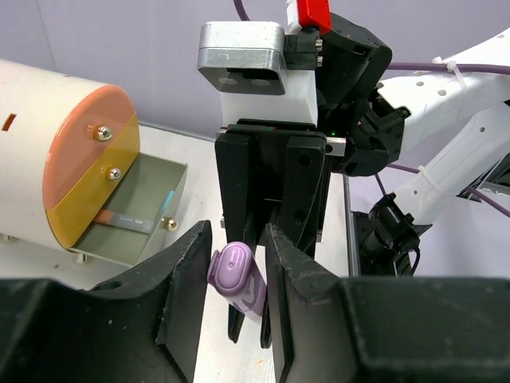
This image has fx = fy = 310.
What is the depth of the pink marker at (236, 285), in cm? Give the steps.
True size ≈ 1.9 cm
Opposite edges: (225, 297), (256, 266)
Size in pixels = √((256 − 225)² + (297 − 266)²) = 44 px
Depth = focal length × true size / size in pixels = 310 × 1.9 / 44 = 13.4 cm
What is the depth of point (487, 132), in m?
0.388
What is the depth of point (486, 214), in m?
0.751
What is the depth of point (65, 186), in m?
0.365
